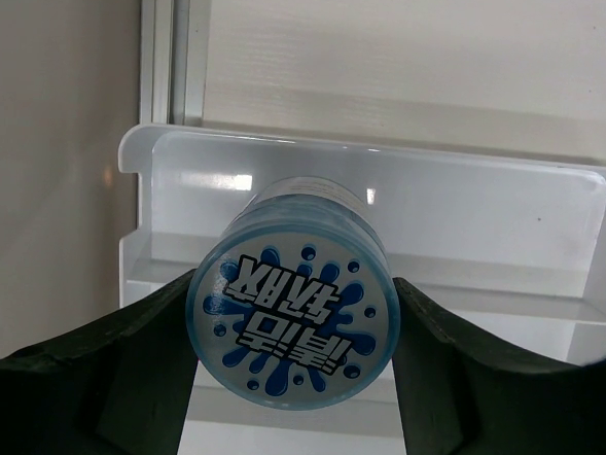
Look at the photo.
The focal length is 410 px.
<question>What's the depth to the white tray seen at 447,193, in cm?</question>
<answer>approx. 22.5 centimeters</answer>
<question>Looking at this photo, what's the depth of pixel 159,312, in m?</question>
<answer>approx. 0.102 meters</answer>
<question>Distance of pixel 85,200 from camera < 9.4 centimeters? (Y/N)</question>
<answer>N</answer>
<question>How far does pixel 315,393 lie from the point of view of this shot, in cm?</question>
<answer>approx. 12.2 centimeters</answer>
